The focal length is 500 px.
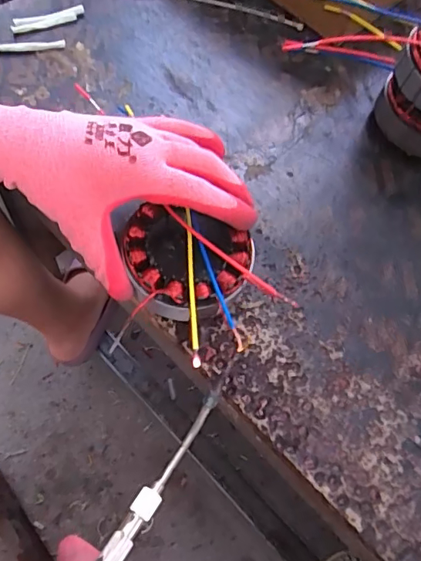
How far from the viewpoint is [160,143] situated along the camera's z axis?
305 millimetres

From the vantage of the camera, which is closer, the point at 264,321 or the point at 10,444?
the point at 264,321

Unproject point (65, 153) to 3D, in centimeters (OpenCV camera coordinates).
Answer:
(-8.4, -7.3, 27.8)

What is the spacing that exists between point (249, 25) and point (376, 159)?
0.580 ft

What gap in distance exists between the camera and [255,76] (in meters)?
0.449

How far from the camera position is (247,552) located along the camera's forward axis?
79.0 centimetres

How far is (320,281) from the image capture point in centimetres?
37.4

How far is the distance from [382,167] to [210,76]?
0.545ft

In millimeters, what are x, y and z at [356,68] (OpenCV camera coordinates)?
(128, -189, 459)

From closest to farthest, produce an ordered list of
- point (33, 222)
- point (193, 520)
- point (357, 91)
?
point (357, 91) < point (33, 222) < point (193, 520)

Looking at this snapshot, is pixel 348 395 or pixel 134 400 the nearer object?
pixel 348 395

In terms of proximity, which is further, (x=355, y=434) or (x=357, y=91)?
(x=357, y=91)

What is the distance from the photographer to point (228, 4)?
1.573 ft

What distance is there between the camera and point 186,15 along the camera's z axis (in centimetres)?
47.1

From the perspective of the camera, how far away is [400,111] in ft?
1.344

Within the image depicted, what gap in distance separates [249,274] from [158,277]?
0.058m

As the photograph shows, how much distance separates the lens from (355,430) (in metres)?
0.330

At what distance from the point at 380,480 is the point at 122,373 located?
46.7 centimetres

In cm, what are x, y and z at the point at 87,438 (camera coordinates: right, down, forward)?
(-21.2, 26.9, 84.0)

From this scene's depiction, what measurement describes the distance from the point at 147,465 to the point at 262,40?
0.665 m

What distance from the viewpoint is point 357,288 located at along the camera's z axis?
14.77 inches

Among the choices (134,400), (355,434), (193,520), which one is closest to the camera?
(355,434)

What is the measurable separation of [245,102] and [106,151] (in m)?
0.191
